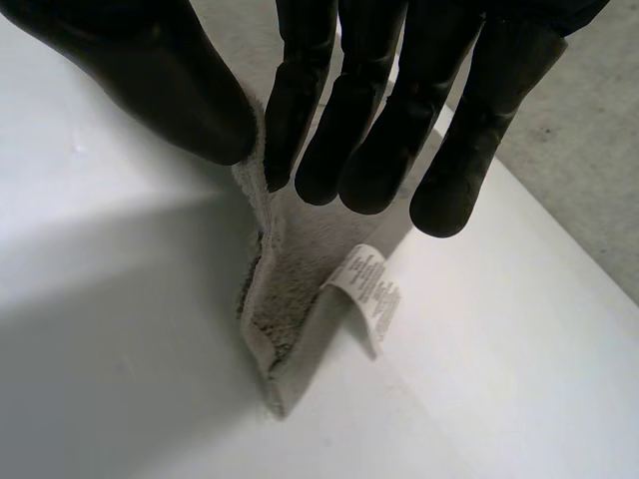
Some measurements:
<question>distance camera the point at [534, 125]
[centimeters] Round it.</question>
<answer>59 centimeters</answer>
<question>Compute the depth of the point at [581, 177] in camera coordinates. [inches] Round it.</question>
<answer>23 inches</answer>
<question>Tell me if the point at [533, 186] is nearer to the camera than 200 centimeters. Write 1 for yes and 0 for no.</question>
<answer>1</answer>
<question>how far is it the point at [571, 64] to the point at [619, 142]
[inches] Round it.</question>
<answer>5 inches</answer>
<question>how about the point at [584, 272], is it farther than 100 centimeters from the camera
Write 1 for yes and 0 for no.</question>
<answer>0</answer>
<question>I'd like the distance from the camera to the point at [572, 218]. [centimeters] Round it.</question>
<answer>59 centimeters</answer>
